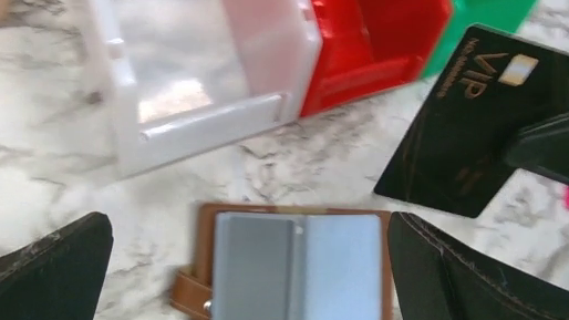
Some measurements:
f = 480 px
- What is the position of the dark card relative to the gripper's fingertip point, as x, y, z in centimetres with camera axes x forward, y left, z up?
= (2.7, -9.4, 4.9)
